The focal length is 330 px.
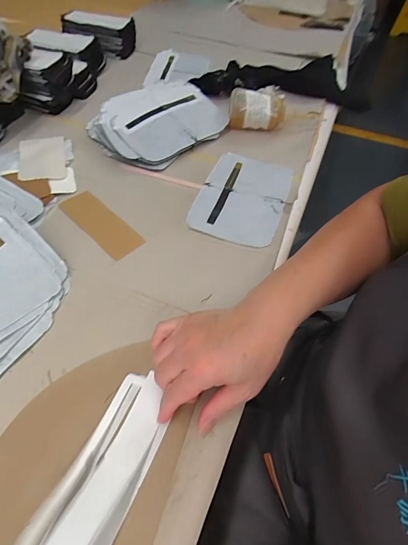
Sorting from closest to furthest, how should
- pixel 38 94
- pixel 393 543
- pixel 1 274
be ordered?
pixel 393 543
pixel 1 274
pixel 38 94

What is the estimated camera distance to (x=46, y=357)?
1.160 ft

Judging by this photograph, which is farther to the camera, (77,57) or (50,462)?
(77,57)

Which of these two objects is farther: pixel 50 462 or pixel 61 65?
pixel 61 65

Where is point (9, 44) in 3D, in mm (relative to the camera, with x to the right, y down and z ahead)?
(-322, -377, 546)

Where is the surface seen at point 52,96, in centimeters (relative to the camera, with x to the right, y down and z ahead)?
(-27.8, -32.3, 60.7)

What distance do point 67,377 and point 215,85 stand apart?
627 millimetres

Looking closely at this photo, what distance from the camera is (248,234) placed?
0.472 m

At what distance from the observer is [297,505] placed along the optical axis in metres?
0.367

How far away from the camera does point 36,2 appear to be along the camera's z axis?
1131 mm

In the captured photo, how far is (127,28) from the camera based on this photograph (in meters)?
0.778

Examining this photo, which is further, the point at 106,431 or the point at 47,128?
the point at 47,128

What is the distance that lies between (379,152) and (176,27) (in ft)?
6.187

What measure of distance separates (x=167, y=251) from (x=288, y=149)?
1.081ft

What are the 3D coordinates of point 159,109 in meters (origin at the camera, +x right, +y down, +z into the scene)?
(-0.080, -0.293, 0.596)

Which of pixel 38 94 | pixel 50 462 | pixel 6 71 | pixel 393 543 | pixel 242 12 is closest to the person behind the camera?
pixel 393 543

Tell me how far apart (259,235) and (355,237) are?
143mm

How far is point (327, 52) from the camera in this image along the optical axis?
1.019 meters

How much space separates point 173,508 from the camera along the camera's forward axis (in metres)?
0.276

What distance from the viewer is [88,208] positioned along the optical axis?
0.502 meters

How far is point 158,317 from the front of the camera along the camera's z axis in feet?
1.267

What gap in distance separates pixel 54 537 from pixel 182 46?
1.044 m

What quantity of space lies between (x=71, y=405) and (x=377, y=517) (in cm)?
27.3
